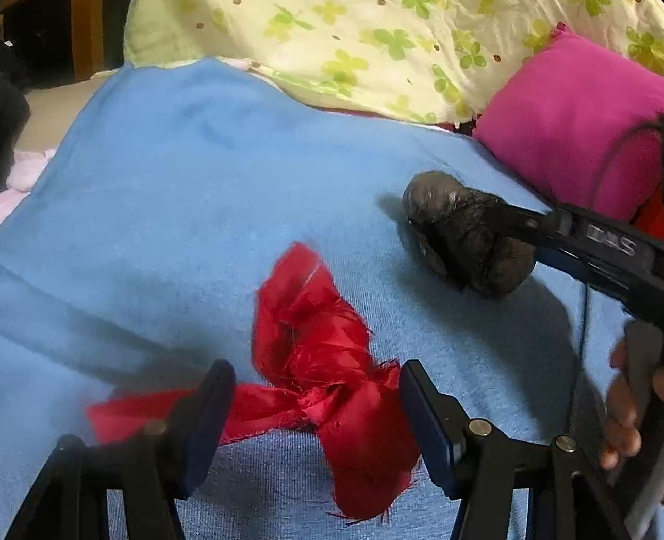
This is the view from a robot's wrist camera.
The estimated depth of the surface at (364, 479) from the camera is 0.094 m.
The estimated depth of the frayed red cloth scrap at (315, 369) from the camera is 0.127 m.
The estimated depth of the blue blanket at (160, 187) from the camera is 0.254 m.
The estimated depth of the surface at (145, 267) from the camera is 0.185 m.
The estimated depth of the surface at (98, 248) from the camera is 0.190 m.
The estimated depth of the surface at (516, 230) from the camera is 0.165 m.
